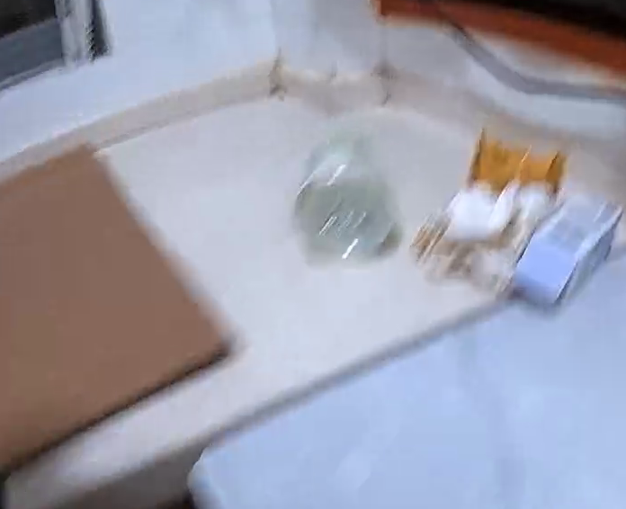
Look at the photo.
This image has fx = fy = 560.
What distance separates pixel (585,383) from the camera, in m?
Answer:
0.27 meters.
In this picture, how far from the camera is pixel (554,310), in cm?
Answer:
32 centimeters.
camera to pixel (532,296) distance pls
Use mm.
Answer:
320 millimeters.
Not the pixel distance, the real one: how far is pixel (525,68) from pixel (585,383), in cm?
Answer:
33 centimeters.
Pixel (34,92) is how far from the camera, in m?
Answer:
0.63 meters.
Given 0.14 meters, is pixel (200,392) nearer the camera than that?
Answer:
No.
